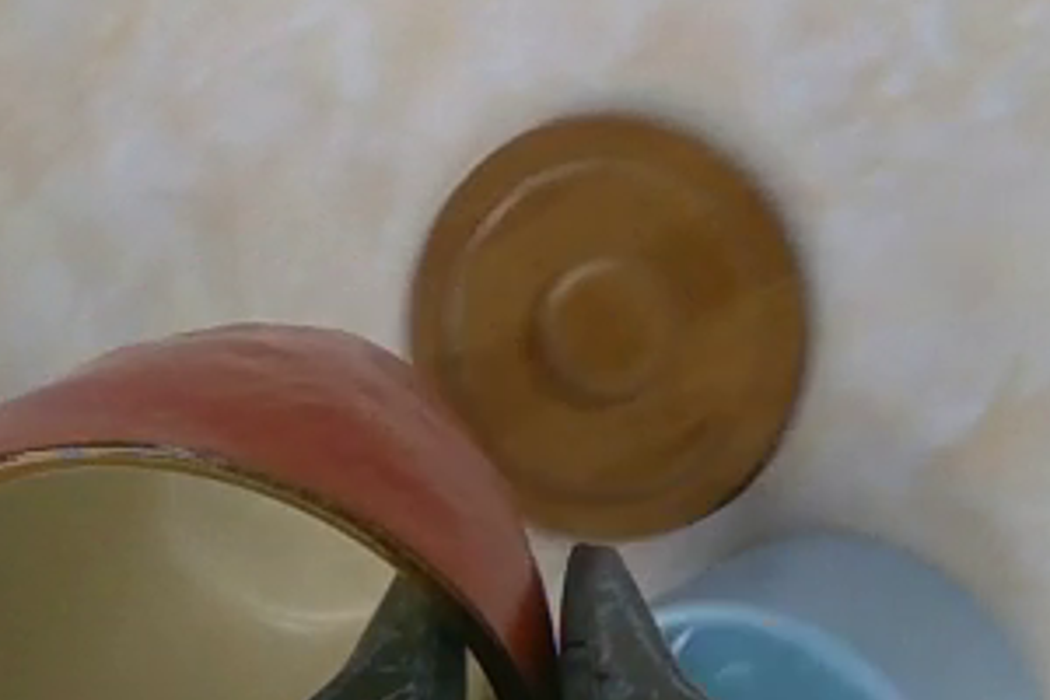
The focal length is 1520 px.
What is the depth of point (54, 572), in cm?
14.4
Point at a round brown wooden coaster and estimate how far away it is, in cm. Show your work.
Position in the image: (614, 320)
Edges: (500, 152), (740, 484)
Span in pixels = √((740 − 500)² + (484 − 152)²) = 410 px
True span ≈ 10.7 cm
Distance = focal length × true span / span in pixels = 1520 × 10.7 / 410 = 39.7 cm
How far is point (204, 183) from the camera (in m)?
0.451
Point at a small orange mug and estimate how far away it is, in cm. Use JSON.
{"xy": [89, 600], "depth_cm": 14.7}
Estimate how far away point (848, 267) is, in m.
0.369
